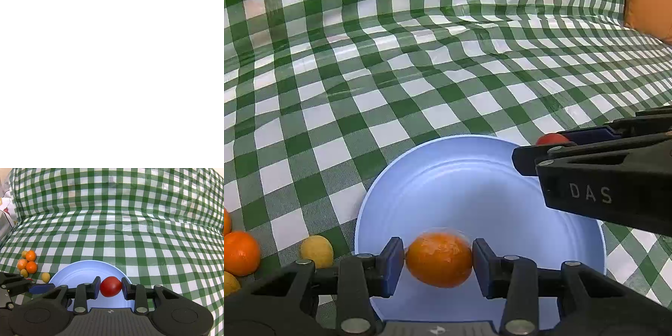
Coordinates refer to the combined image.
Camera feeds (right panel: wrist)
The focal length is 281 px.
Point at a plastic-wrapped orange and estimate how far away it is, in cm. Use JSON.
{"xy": [439, 265], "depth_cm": 12.7}
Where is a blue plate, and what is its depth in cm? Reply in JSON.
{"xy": [447, 189], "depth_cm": 24.3}
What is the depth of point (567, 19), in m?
0.524
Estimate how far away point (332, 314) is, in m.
0.172
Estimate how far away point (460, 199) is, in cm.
24.0
